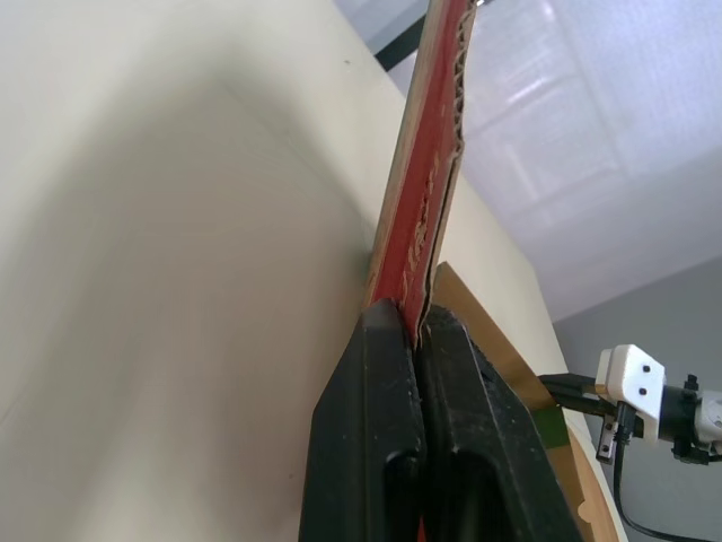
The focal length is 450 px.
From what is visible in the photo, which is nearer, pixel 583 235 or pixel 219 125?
pixel 219 125

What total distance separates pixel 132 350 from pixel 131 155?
0.095 meters

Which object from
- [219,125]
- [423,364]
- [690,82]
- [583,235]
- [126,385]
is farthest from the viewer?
[583,235]

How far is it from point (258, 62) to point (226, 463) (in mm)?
296

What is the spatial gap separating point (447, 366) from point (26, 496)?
0.129m

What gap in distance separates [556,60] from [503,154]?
0.553ft

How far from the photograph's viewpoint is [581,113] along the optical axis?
76.2 centimetres

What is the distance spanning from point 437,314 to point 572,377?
380mm

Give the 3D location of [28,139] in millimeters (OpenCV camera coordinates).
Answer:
(-128, -51, 169)

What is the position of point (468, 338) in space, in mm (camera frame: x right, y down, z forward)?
(17, 11, 74)

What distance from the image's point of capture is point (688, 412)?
0.355 meters

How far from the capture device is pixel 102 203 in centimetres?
18.2

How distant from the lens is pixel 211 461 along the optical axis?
0.562 feet

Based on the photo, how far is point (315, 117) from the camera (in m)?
0.386

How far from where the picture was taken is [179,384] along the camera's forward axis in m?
0.175

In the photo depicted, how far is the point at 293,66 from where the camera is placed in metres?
0.398

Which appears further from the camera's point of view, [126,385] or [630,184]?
[630,184]

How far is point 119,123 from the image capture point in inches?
8.18

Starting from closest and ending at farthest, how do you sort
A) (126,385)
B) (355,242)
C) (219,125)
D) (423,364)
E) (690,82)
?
(423,364)
(126,385)
(219,125)
(355,242)
(690,82)

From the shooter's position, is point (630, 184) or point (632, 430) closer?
point (632, 430)

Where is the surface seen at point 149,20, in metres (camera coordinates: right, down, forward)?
(-0.125, -0.148, 0.259)

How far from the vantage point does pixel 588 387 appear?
1.274 ft

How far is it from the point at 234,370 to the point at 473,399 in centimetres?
15.7
